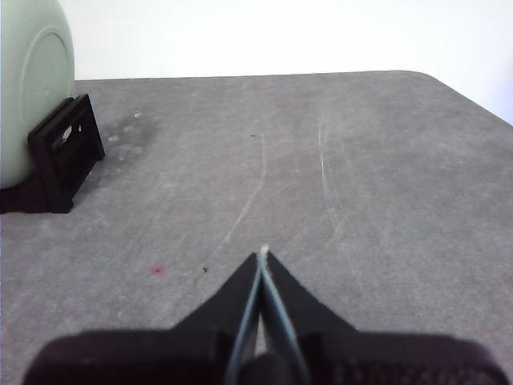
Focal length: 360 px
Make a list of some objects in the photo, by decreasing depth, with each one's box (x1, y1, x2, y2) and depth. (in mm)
black plastic stand: [0, 94, 105, 213], 355 mm
pale green plastic container: [0, 0, 75, 188], 310 mm

